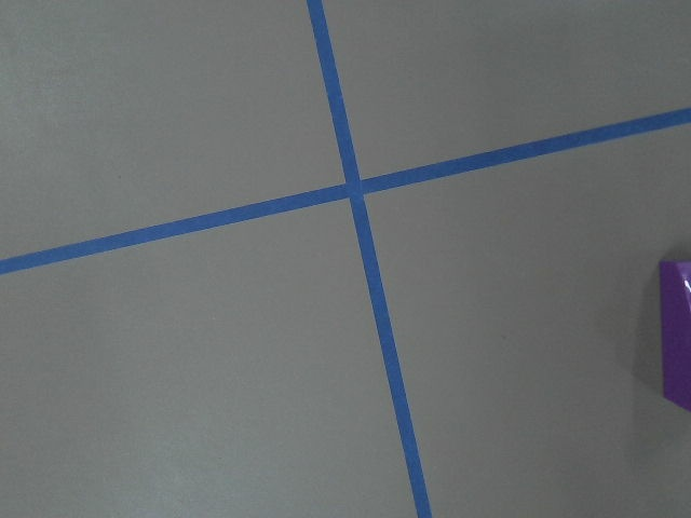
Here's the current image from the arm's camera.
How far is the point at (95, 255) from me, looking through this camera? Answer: 35.2 cm, roughly.
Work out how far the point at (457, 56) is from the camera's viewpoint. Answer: Estimated at 33.5 cm.
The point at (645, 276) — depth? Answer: Estimated at 33.9 cm.
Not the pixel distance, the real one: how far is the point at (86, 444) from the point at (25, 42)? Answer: 28.6 cm or so.
